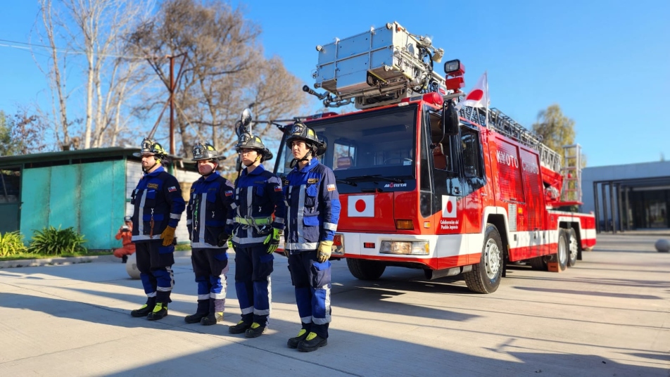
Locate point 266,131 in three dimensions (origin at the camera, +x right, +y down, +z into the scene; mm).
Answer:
(-4620, -3815, 29766)

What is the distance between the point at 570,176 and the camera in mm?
13094

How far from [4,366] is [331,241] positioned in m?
2.81

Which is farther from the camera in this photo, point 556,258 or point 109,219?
point 109,219

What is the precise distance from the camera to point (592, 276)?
9211 mm

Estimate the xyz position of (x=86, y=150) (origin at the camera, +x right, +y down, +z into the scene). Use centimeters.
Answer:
(-744, -113, 1326)

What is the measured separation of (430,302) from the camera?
244 inches

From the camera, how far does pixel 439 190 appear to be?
215 inches

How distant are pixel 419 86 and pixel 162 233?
13.7ft

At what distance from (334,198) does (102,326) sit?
9.61 ft

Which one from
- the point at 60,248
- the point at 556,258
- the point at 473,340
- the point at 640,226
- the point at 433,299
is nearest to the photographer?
the point at 473,340

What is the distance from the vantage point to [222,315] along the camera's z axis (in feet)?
16.4

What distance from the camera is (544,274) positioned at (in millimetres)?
9461

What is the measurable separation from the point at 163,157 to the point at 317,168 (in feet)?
8.27

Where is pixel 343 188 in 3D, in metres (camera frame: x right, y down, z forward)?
(0.11, 0.00, 5.69)

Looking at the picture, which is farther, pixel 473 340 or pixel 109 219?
pixel 109 219

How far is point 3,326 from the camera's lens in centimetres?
475

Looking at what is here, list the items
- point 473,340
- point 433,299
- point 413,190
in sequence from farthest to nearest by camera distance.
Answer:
point 433,299 → point 413,190 → point 473,340

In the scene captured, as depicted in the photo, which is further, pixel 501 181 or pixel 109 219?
pixel 109 219

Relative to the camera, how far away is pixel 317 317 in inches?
156

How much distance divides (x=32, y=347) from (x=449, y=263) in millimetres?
4430

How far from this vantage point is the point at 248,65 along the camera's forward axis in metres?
29.3

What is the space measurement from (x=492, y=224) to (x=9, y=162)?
48.9 feet
